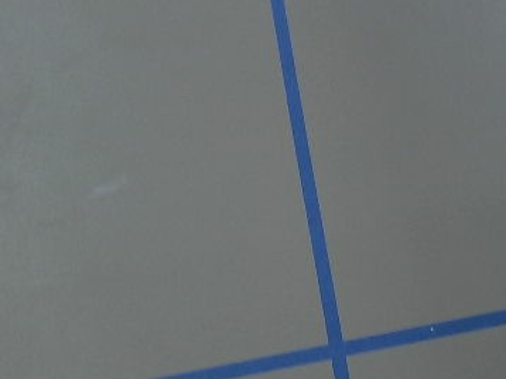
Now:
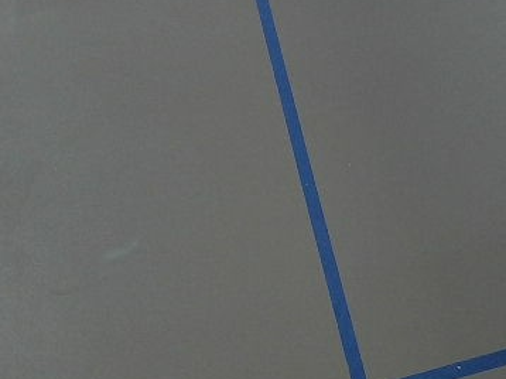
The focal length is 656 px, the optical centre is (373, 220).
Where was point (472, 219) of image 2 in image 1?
[460, 184]
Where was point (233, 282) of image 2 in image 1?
[219, 227]
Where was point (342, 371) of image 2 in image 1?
[319, 323]
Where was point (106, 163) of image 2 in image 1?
[98, 96]
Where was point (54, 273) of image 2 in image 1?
[42, 204]
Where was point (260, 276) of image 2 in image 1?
[246, 223]
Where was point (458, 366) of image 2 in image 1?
[432, 327]
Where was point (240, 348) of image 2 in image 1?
[222, 293]
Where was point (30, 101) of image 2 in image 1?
[22, 24]
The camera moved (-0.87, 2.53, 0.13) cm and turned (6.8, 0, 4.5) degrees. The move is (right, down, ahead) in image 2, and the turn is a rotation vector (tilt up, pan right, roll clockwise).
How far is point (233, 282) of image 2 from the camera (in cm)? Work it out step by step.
Same point in image 1: (219, 227)
Lens distortion: small
Without the rotation = (219, 227) rotated by (-6.8, 0, -4.5) degrees = (222, 317)
Disparity in y = 317 - 282 = 35 px
Pixels from centre = 317 - 220 = 97 px
Depth = (focal length * move down - pixels from centre * move ahead) / disparity = (656 * 2.53 - 97 * 0.13) / 35 = (1659.68 - 12.61) / 35 = 1647.07 / 35 = 47.1 cm
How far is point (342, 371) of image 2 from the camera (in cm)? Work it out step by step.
Same point in image 1: (319, 323)
Lens distortion: small
Without the rotation = (319, 323) rotated by (-6.8, 0, -4.5) degrees = (329, 409)
Disparity in y = 409 - 371 = 38 px
Pixels from centre = 409 - 220 = 189 px
Depth = (focal length * move down - pixels from centre * move ahead) / disparity = (656 * 2.53 - 189 * 0.13) / 38 = (1659.68 - 24.57) / 38 = 1635.11 / 38 = 43.0 cm
